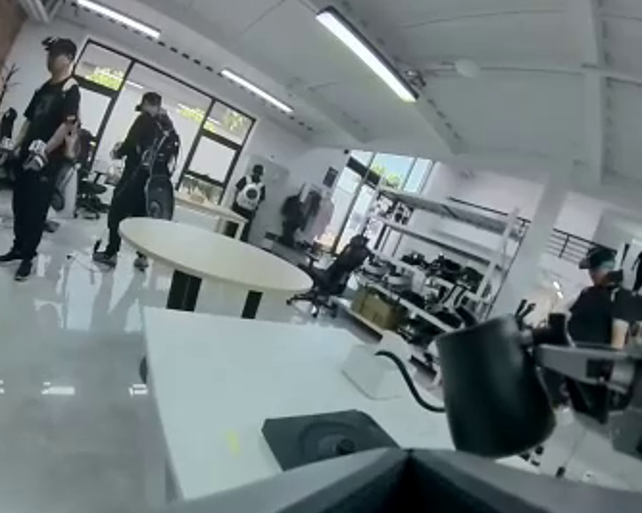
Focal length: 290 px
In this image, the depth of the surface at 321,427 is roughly 0.38 metres.
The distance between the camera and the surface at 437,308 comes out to 2.85 metres.
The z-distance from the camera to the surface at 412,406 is 0.56 metres.
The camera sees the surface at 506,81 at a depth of 2.05 metres.
